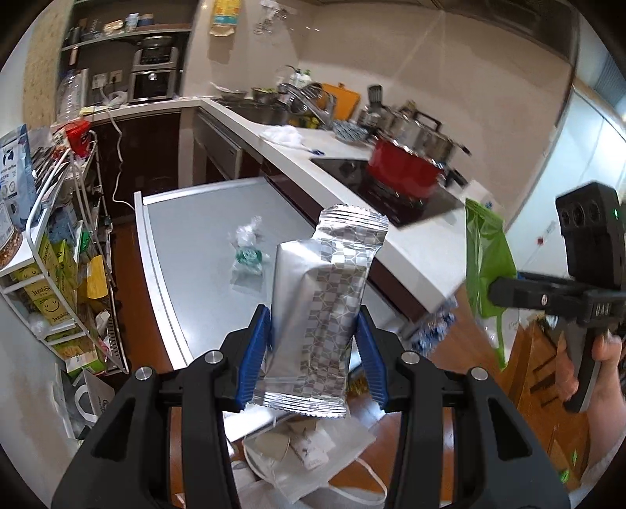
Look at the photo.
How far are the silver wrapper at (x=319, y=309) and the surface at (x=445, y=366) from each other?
148.0 centimetres.
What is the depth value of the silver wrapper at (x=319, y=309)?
10.4 centimetres.
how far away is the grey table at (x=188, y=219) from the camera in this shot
47.4 centimetres.
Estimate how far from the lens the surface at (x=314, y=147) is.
66.6 centimetres.
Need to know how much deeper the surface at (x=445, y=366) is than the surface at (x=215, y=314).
82.9 centimetres.
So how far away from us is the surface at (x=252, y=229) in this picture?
45.8 centimetres.
